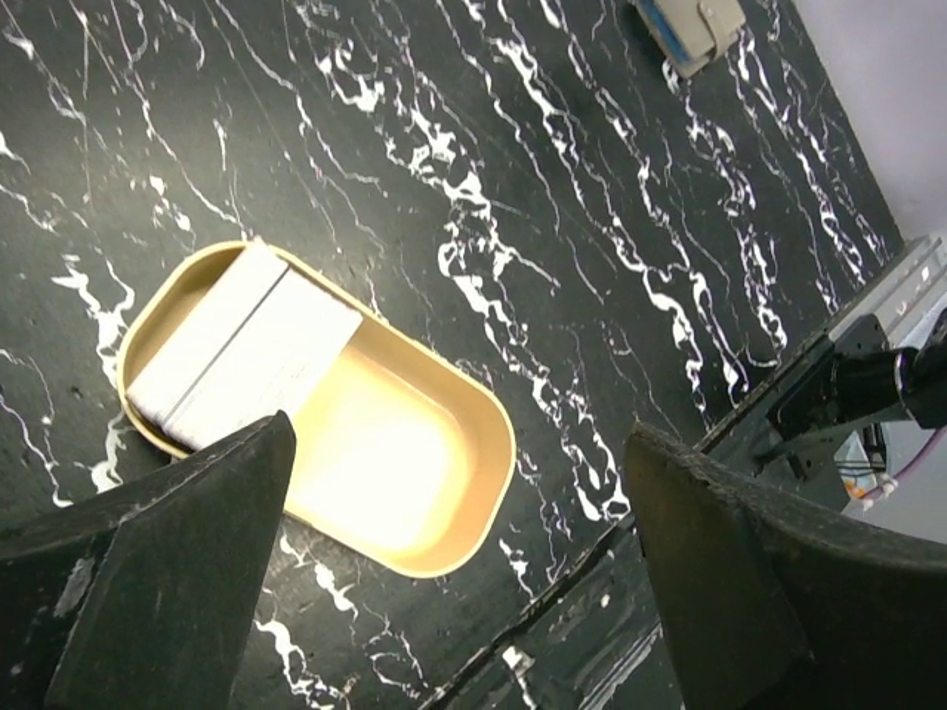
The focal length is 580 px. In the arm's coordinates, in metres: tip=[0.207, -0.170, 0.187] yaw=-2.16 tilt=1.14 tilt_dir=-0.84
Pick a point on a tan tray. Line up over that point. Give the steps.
Tan tray: at (406, 450)
Spot straight below the gripper: (298, 456)
Offset right in the image ≈ 0.057 m
Offset up in the image ≈ 0.005 m
Image right, in the arm's axes = (cos(yaw), sin(yaw)) = (cos(-2.16), sin(-2.16)) = (-0.556, -0.831)
Image up, in the arm's axes = (-sin(yaw), cos(yaw)) = (0.831, -0.556)
Move = offset right * image right + offset up * image up = 0.057 * (-0.556, -0.831) + 0.005 * (0.831, -0.556) = (-0.028, -0.050) m
Goal = tip + move = (0.207, -0.170) + (-0.028, -0.050) = (0.179, -0.220) m
Distance to move = sqrt((-0.028)^2 + (-0.050)^2) = 0.057 m
Lined up to begin with (within 0.02 m)? 0.057 >= 0.02, so no
